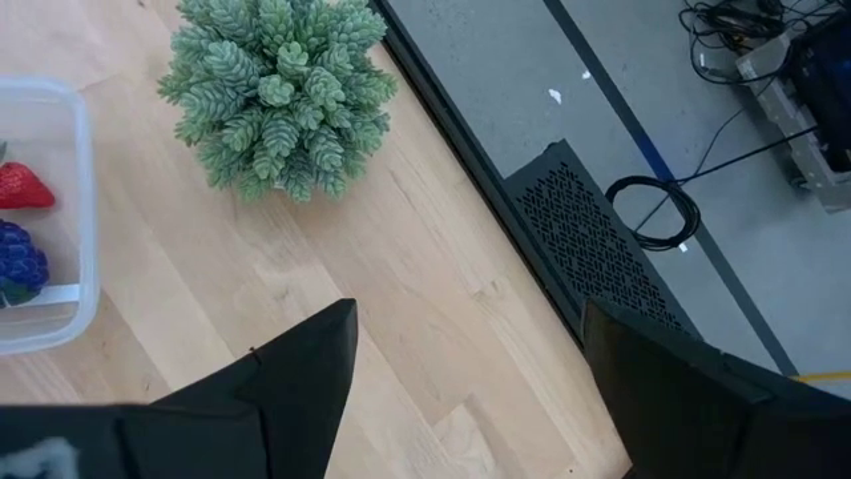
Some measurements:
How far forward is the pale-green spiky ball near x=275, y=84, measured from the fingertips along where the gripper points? About 0.160 m.
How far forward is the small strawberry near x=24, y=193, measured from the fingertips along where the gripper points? About 0.185 m.
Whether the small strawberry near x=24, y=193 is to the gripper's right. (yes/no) no
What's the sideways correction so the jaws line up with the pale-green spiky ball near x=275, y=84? 0.096 m left, roughly.
